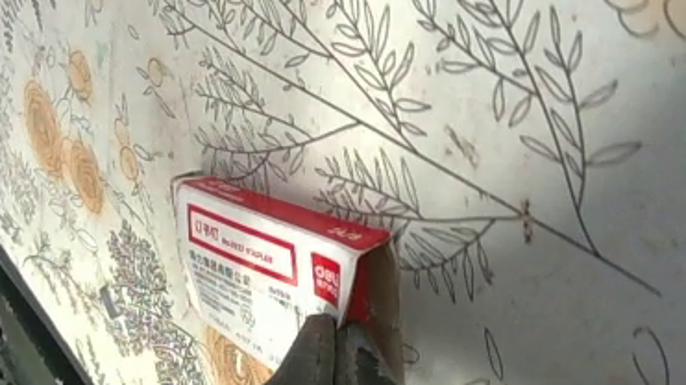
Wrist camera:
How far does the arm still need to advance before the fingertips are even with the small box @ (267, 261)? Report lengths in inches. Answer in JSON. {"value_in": 0.6}
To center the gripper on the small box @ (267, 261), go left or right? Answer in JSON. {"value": "left"}
